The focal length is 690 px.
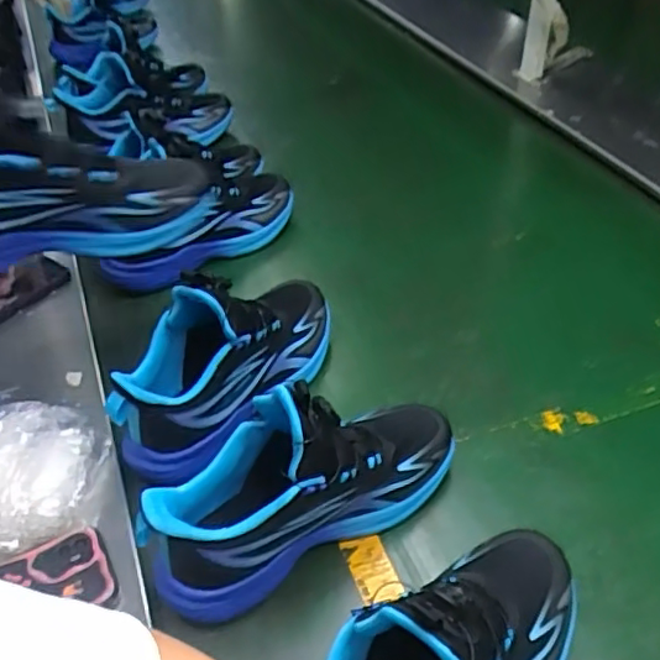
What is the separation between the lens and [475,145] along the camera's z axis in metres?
1.41

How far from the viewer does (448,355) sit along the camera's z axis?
772 mm

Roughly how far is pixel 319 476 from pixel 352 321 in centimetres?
32.4

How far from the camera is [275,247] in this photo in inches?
36.97

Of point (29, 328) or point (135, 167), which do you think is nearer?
point (135, 167)

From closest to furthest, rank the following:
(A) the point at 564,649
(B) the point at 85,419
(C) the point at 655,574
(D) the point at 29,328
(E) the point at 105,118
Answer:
(A) the point at 564,649
(C) the point at 655,574
(B) the point at 85,419
(D) the point at 29,328
(E) the point at 105,118

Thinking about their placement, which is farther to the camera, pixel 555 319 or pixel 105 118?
pixel 105 118

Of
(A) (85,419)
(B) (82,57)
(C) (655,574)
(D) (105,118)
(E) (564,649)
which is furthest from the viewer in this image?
(B) (82,57)

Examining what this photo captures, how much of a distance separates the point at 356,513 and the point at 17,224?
1.253 ft

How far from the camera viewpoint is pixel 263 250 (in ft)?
3.02

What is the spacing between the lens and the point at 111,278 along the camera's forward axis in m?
0.85

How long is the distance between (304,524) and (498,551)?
14.9cm

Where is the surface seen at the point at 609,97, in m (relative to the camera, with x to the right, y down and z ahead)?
(0.490, -0.408, 1.210)

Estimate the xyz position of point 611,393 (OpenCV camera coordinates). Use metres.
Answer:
(0.292, 0.066, 0.717)

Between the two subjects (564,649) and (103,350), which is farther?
(103,350)

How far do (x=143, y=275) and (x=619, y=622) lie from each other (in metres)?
0.63

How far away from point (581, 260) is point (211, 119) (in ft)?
2.09

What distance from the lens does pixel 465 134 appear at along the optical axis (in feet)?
4.65

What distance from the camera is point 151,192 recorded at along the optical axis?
0.64m

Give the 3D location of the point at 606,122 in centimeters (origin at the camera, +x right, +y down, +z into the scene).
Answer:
(47.1, -35.3, 117.9)

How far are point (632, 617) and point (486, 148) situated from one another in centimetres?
104.4

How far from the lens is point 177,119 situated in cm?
111.6

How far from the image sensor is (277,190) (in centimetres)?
93.8
